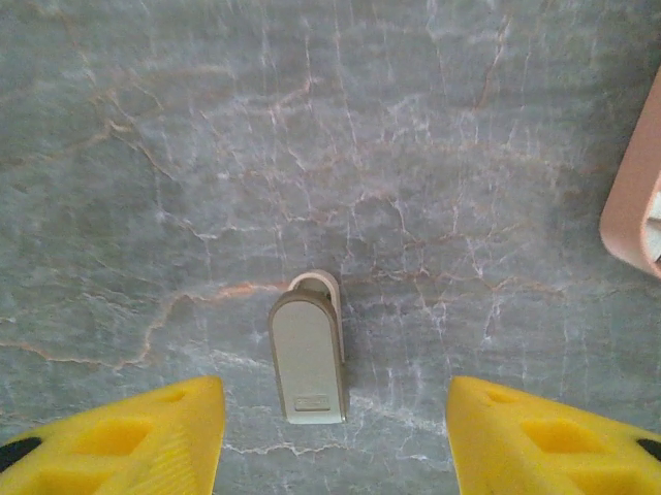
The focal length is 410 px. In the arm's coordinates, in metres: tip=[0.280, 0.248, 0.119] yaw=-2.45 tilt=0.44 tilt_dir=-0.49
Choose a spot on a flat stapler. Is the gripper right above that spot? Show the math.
Flat stapler: pixel (308, 356)
Spot straight below the gripper: (373, 308)
Offset right in the picture ≈ -0.023 m
Offset up in the picture ≈ -0.014 m
Picture right, in the arm's axes = (cos(yaw), sin(yaw)) = (cos(-2.45), sin(-2.45)) = (-0.770, -0.638)
Picture up, in the arm's axes = (-sin(yaw), cos(yaw)) = (0.638, -0.770)
Move = offset right · picture right + offset up · picture up = -0.023 · (-0.770, -0.638) + (-0.014) · (0.638, -0.770) = (0.009, 0.025) m
Goal = tip + move = (0.280, 0.248) + (0.009, 0.025) = (0.289, 0.273) m
Distance to move = √(0.009² + 0.025²) = 0.027 m
Lined up (within 0.02 m)? 0.027 ≥ 0.02, so no
